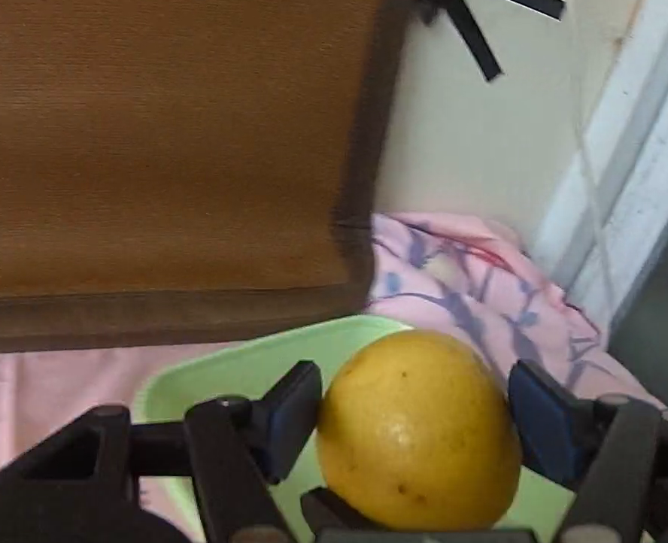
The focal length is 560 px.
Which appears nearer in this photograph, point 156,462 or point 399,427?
point 156,462

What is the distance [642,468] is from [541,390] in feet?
0.17

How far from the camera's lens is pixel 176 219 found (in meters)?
0.39

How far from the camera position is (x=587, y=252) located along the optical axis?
576mm

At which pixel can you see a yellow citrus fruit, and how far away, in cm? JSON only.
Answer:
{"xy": [419, 429], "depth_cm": 11.8}

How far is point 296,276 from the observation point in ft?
1.36

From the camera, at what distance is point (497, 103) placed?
476 mm

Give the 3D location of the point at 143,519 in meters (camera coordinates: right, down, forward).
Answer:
(-0.026, 0.032, 0.065)

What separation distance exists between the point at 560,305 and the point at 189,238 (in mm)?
360

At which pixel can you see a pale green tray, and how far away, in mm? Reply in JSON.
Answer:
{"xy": [231, 373], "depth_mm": 268}

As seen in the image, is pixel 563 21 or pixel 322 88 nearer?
pixel 322 88

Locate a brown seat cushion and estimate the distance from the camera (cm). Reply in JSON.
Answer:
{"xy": [133, 65], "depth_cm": 31.8}

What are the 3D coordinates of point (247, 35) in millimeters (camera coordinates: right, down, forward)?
(-59, -149, 335)

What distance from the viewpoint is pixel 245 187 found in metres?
0.40

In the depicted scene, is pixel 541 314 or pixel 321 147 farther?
pixel 541 314

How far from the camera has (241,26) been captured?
330 millimetres

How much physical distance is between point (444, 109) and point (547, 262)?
0.778 ft

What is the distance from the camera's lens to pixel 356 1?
34.7cm

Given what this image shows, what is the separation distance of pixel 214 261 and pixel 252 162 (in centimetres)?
7.6

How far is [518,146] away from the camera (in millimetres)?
518
